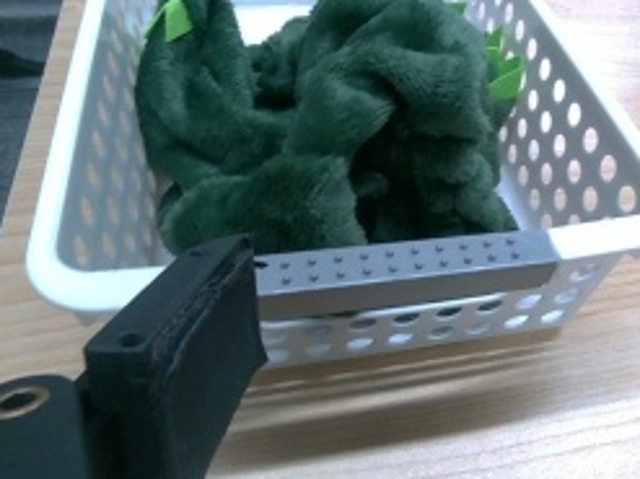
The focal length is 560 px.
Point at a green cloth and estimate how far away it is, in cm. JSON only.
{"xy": [320, 133], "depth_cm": 14.9}
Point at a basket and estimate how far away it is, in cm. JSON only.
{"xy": [408, 293], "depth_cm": 14.3}
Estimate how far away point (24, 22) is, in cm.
124.4
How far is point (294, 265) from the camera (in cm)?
13.6
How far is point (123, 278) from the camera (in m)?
0.128
